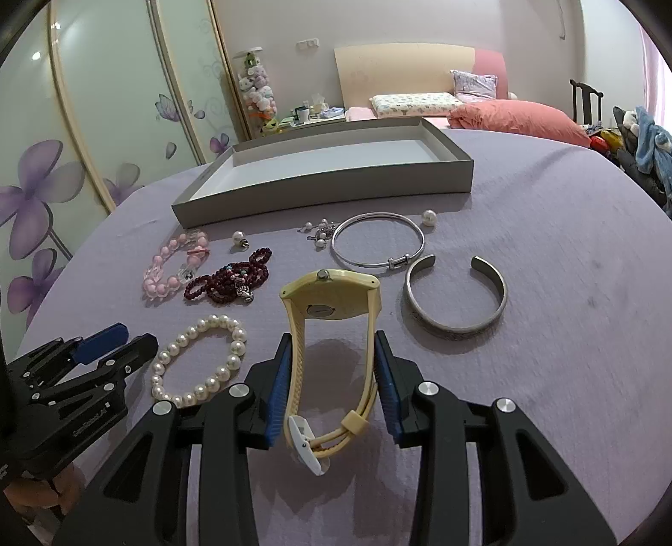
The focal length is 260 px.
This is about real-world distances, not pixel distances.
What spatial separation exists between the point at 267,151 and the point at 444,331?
0.39 metres

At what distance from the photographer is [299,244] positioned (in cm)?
21.1

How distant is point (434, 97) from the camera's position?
1526mm

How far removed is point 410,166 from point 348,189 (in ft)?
0.20

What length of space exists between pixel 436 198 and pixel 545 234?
10.9 cm

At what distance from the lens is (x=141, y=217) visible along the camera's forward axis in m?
0.35

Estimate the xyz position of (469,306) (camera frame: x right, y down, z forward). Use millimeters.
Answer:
(80, 20, 143)

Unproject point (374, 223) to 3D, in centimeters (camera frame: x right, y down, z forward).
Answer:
(3.2, -4.1, 21.4)

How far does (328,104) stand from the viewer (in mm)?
1855

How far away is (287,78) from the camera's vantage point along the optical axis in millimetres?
1684

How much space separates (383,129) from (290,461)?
16.54 inches

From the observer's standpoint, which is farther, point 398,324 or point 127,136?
point 127,136

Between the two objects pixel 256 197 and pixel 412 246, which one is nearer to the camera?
pixel 412 246

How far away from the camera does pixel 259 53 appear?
1507 millimetres

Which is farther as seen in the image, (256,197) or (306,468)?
(256,197)

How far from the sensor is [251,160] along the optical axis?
0.39 meters

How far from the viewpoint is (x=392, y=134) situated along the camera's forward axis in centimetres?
36.3

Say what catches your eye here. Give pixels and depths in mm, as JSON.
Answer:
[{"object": "yellow watch", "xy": [330, 304], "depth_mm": 123}]
